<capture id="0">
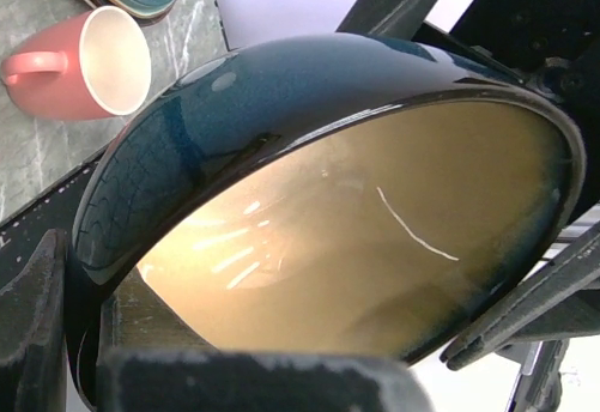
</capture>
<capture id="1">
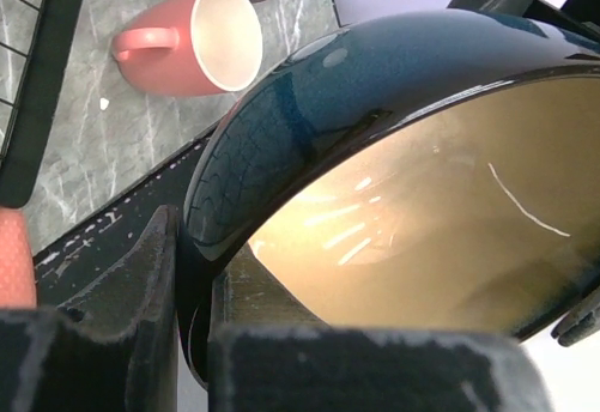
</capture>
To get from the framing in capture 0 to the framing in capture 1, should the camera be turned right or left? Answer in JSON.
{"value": "left"}
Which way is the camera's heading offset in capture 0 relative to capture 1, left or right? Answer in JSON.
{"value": "right"}
